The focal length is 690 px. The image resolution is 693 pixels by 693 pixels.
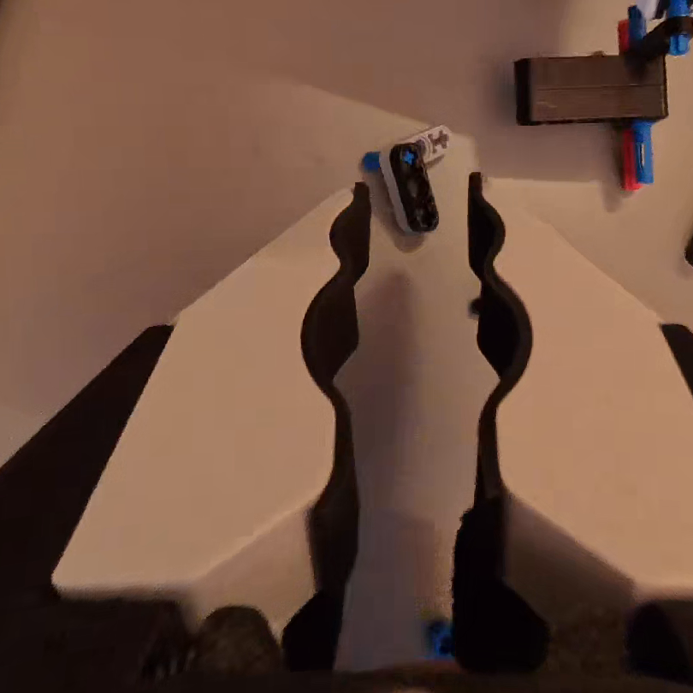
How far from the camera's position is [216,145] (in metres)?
0.177

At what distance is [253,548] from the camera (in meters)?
0.070

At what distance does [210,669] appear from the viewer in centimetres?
6.3

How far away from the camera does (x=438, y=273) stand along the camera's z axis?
18.0cm
